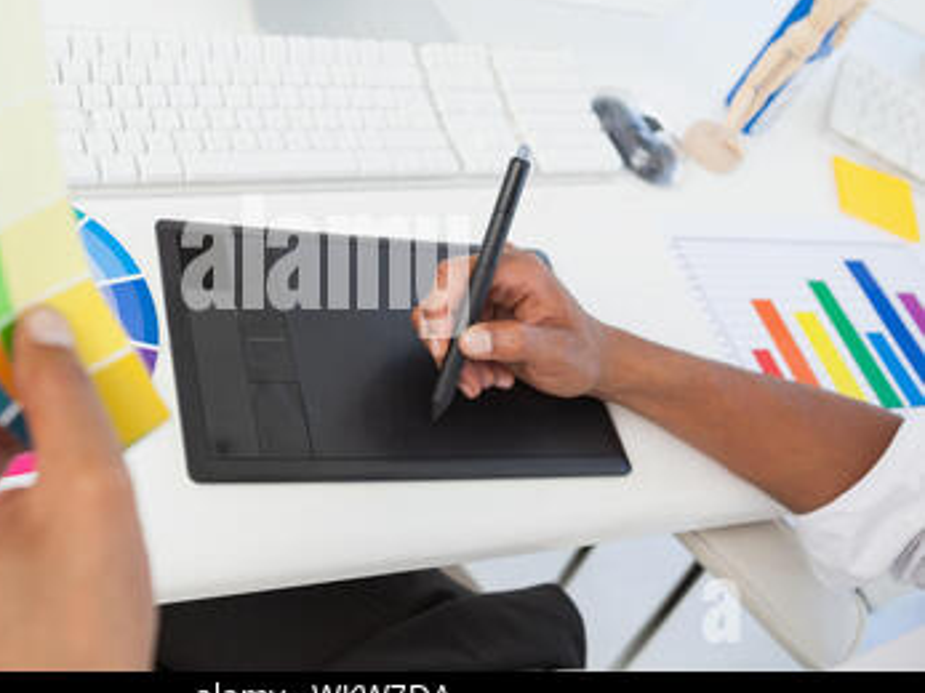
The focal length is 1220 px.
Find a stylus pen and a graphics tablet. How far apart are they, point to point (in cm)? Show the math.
Stylus pen: at (481, 275), depth: about 67.2 cm
Graphics tablet: at (339, 371), depth: about 71.8 cm
Gap in the image plane: about 9.5 cm
Depth gap = 71.8 - 67.2 = 4.6 cm
Total distance = sqrt(gap in the image plane^2 + depth gap^2) = sqrt(9.5^2 + 4.6^2) = 10.6 cm
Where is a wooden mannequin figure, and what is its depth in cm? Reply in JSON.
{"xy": [793, 43], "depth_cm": 96.1}
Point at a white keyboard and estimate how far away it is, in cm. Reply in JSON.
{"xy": [313, 113], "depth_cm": 82.9}
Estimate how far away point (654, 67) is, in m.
1.088
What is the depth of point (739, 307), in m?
0.880
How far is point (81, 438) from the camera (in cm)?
46.4
